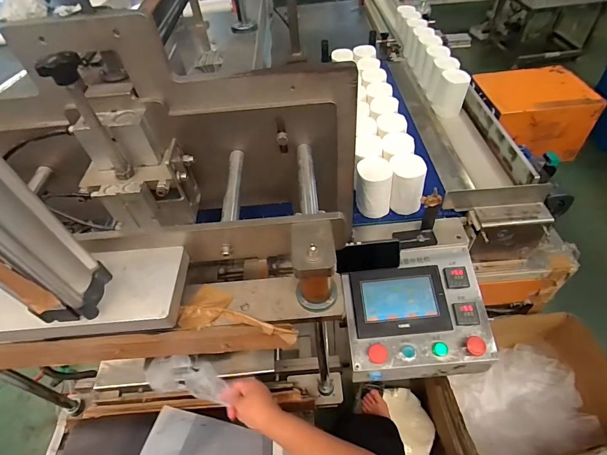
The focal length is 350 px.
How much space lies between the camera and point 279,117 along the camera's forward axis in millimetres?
551

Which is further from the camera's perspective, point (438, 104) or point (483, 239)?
point (438, 104)

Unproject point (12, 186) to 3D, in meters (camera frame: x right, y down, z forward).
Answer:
(-0.258, -0.036, 0.314)

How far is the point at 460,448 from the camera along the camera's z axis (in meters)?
0.990

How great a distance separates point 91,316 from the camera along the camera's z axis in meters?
0.390

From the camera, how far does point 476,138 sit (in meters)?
1.073

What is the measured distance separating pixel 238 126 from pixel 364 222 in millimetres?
450

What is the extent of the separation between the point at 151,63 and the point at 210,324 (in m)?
0.372

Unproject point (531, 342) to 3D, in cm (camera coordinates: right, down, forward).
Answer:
(81.0, 40.6, 121.1)

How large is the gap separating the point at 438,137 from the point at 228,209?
0.865m

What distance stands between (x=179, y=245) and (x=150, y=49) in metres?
0.275

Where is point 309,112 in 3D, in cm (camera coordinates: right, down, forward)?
(1.1, -18.0, 54.5)

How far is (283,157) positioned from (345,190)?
5.79 inches

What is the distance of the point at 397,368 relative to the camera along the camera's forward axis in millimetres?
727

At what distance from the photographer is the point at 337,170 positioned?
628 mm

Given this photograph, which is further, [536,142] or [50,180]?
[536,142]

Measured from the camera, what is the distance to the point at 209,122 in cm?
56.1

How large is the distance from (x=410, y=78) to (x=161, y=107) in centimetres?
115.9

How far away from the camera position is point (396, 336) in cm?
74.6

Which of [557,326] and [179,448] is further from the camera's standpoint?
[557,326]

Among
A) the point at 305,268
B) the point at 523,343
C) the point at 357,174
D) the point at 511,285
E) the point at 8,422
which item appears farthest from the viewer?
the point at 8,422

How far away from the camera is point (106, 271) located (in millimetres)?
425

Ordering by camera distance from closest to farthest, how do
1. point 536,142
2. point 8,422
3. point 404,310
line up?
point 404,310 < point 536,142 < point 8,422
